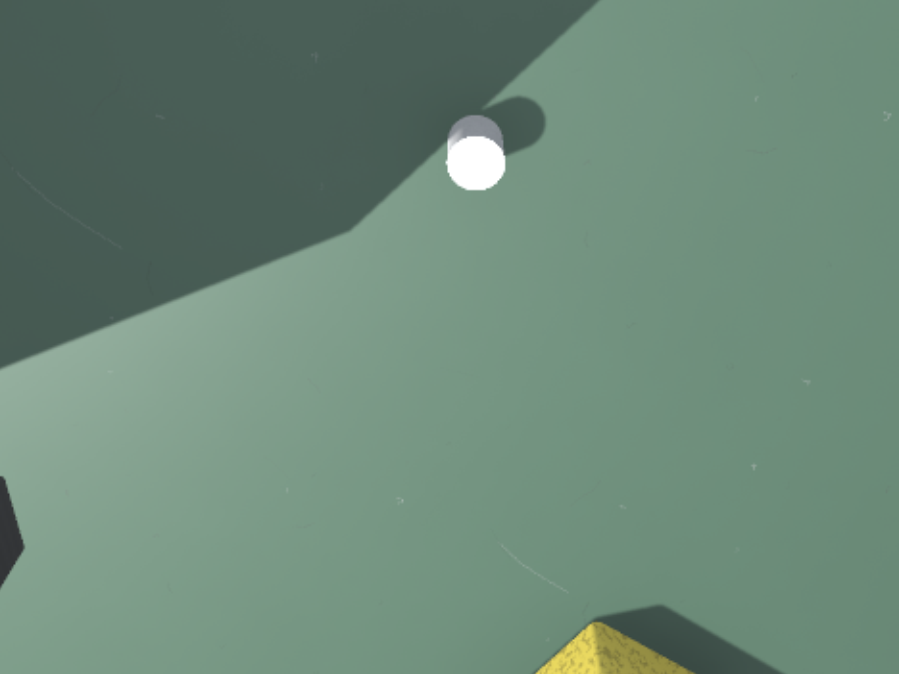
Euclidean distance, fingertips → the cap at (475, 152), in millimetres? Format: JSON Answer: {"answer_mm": 138}
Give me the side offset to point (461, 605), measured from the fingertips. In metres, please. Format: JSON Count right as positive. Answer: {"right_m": -0.012}
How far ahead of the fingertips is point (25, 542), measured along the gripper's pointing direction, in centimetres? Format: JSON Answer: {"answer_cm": 14.9}
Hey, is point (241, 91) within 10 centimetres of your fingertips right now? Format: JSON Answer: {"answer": false}
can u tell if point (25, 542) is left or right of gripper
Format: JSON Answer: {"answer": "left"}
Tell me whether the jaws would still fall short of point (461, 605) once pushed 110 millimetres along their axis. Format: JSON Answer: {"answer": true}
